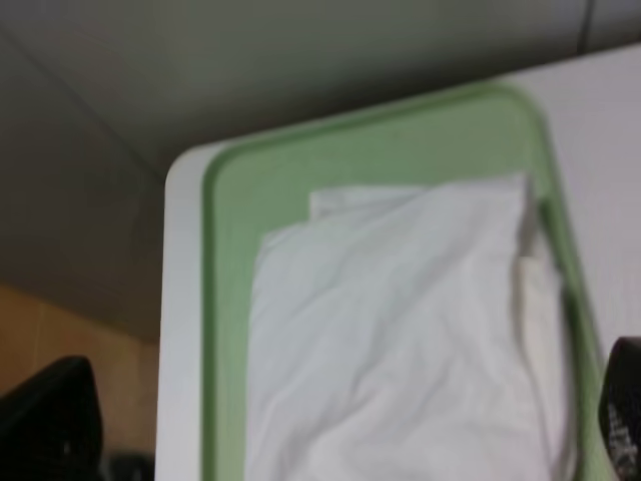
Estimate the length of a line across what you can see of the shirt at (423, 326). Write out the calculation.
Physical size ≈ 20.5 cm
Opposite edges: (249, 326), (566, 326)
Apparent size = 566 − 249 = 317 px
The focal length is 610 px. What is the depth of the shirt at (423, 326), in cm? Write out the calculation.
Distance = focal length × physical size / apparent size = 610 × 20.5 / 317 = 39.4 cm
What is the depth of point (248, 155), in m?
0.475
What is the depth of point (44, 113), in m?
0.504
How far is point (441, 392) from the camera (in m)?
0.379
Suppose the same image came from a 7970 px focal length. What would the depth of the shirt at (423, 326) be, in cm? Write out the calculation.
Distance = focal length × physical size / apparent size = 7970 × 20.5 / 317 = 515.4 cm
